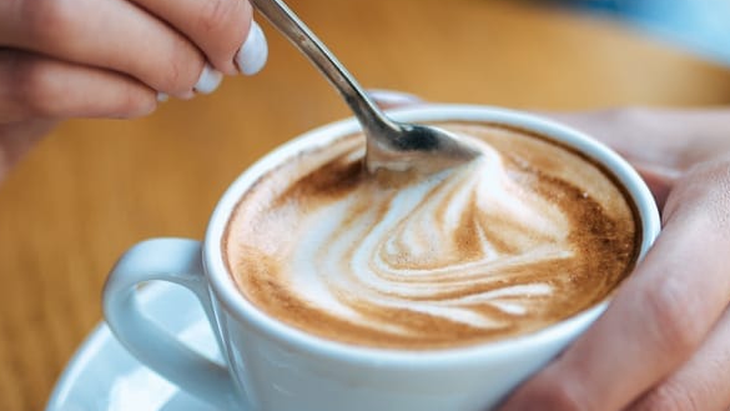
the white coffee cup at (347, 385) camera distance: 13 inches.
